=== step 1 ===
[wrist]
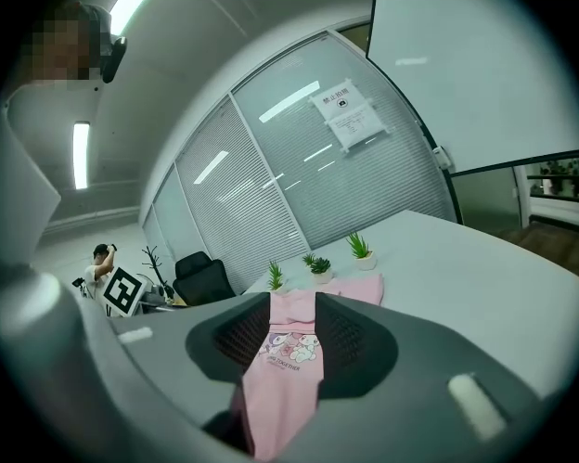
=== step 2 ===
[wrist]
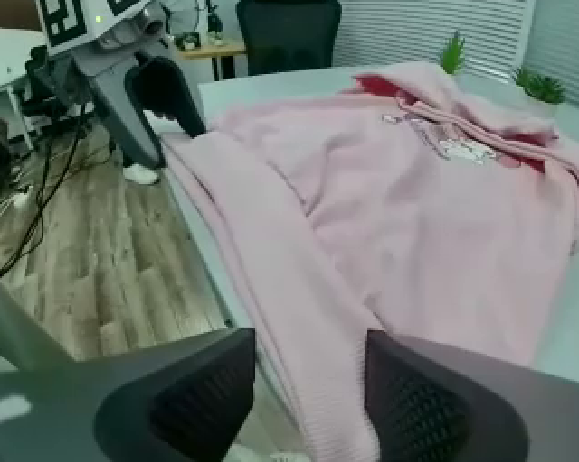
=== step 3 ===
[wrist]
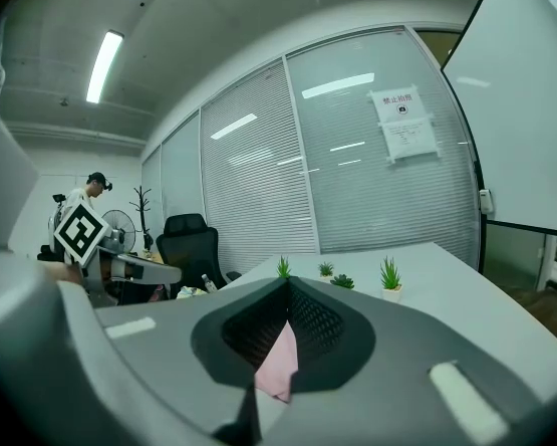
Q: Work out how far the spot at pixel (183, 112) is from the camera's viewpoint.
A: Around 1561 mm
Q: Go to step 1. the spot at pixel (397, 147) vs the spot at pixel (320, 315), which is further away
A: The spot at pixel (397, 147)
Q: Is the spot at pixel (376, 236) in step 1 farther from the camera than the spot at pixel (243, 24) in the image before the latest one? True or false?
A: False
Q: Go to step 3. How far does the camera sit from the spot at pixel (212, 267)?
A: Around 1262 mm
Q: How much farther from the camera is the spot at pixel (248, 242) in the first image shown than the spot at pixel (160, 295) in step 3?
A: 399 mm
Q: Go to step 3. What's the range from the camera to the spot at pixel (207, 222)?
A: Around 1494 mm
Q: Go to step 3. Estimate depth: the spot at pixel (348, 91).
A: Around 726 mm
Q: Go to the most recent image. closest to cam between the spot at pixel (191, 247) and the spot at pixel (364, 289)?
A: The spot at pixel (364, 289)
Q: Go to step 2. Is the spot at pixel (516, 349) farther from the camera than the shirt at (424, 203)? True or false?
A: False
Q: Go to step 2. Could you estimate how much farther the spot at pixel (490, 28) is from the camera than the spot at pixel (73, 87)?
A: Around 461 mm
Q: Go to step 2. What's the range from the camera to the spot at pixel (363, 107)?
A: Around 353 mm
